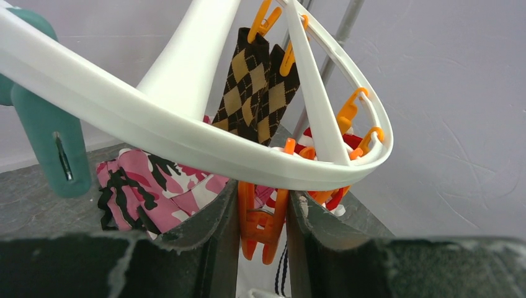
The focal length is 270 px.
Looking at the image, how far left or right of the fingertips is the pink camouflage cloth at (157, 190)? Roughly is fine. About 20 centimeters to the left.
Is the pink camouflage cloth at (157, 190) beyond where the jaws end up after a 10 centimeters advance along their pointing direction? yes
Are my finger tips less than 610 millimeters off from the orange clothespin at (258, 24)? yes
